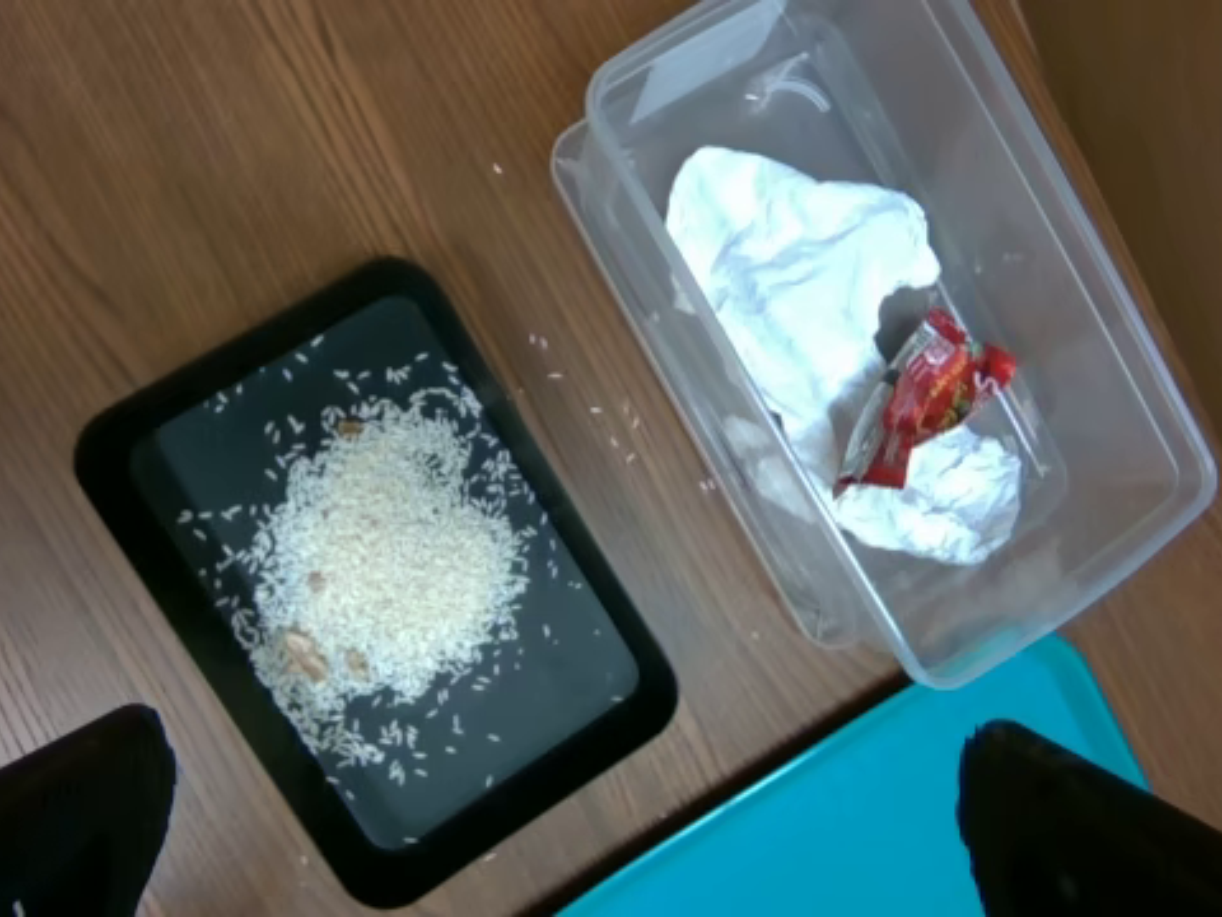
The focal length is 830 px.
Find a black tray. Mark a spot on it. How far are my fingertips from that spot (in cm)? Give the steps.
Where the fingertips would meet: at (564, 755), depth ≈ 9.5 cm
Black tray: at (174, 454), depth ≈ 40.8 cm
Forward = object depth - fingertip depth = 40.8 - 9.5 = 31.3 cm
Right of the fingertips ≈ -19.7 cm
Down from the fingertips ≈ -3.8 cm
Straight-line distance = √(forward² + right² + down²) = √(31.3² + (-19.7)² + (-3.8)²) = 37.2 cm
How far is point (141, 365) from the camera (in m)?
0.407
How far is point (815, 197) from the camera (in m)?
0.434
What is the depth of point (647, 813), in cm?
44.7
